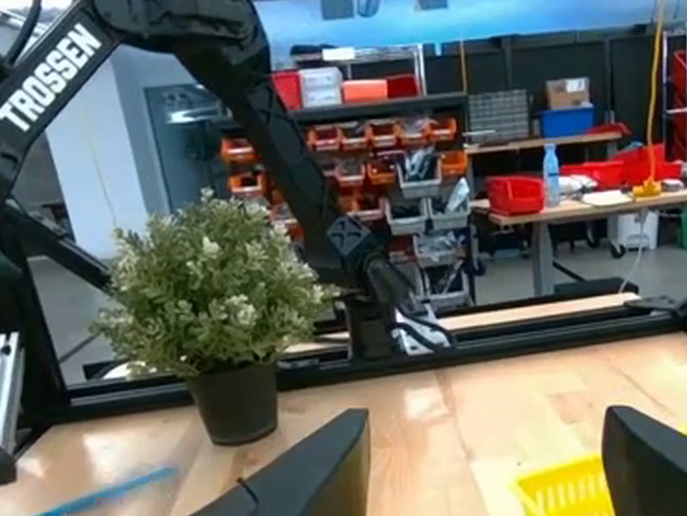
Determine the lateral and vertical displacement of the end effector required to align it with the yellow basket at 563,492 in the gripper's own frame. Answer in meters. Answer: Right by 0.071 m / down by 0.164 m
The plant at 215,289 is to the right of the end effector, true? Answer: Nope
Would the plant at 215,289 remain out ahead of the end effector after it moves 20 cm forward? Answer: Yep
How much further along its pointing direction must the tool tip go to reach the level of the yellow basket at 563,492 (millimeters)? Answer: 207 mm
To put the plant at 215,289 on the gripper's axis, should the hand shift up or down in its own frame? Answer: Down
